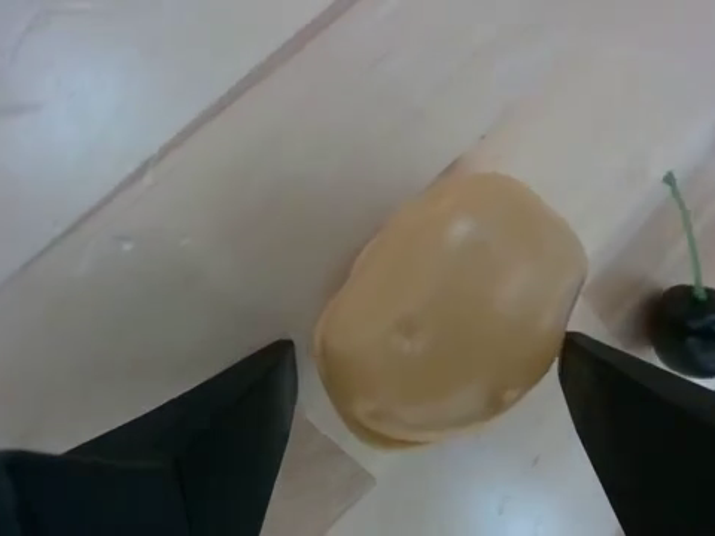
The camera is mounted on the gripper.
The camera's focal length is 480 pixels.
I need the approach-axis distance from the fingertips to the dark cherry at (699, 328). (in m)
Measured along the approach axis, the fingertips are short of the dark cherry at (699, 328) by 0.017 m.

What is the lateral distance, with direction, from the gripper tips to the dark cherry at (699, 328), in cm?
The sideways correction needed to align the end effector with the dark cherry at (699, 328) is 7.3 cm to the right.

